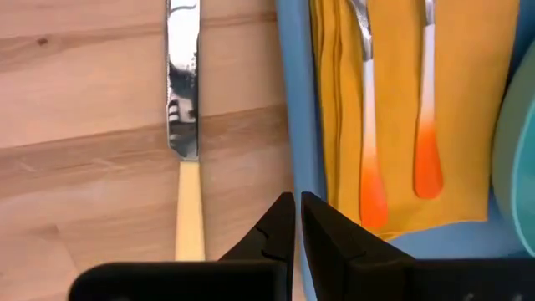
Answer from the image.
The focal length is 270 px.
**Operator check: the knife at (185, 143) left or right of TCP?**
Left.

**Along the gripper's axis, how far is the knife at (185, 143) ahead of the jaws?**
1.8 inches.

